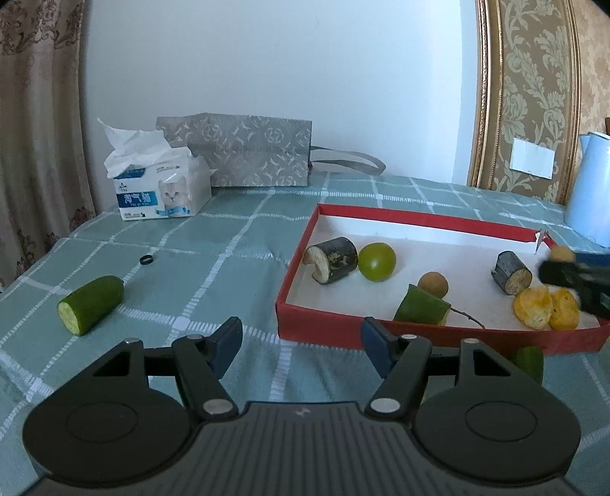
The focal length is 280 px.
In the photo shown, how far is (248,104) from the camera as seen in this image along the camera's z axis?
0.705m

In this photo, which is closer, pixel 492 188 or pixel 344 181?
pixel 344 181

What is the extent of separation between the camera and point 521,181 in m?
0.622

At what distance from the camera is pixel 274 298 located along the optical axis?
238 millimetres

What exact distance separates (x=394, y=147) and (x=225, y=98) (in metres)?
0.493

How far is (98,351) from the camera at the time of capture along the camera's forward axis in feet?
0.557

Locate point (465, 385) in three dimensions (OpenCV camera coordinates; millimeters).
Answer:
(44, 36, 63)

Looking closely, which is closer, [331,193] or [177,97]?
[331,193]

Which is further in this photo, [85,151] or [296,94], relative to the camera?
[85,151]

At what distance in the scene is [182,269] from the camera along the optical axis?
27.2cm

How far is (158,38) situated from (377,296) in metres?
0.941

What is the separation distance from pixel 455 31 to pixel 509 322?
0.793m

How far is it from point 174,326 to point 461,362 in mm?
200

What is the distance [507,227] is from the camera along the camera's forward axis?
30.0 centimetres

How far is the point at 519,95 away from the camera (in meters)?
0.509

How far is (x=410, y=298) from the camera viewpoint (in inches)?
7.30

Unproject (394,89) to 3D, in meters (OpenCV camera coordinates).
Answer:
(0.242, -0.439, 0.645)
